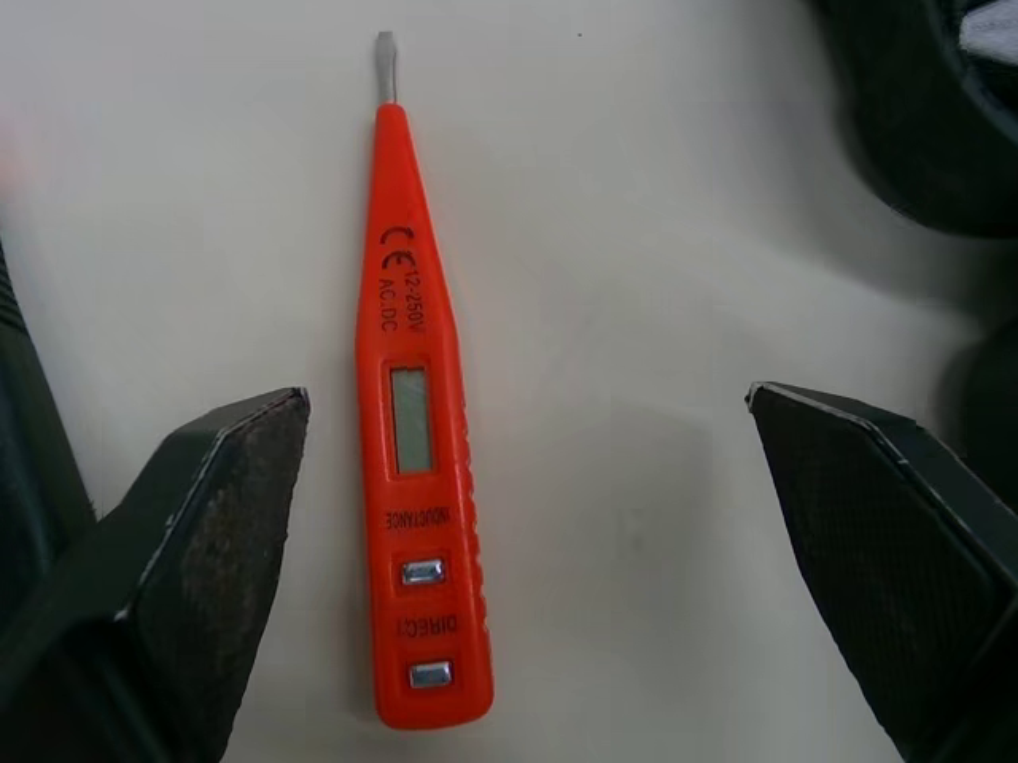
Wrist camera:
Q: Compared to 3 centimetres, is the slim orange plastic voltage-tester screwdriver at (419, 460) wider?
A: no
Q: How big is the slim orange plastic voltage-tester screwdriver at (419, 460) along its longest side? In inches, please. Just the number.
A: 4.2
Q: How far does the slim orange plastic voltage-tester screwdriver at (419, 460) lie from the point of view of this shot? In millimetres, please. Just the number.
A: 100
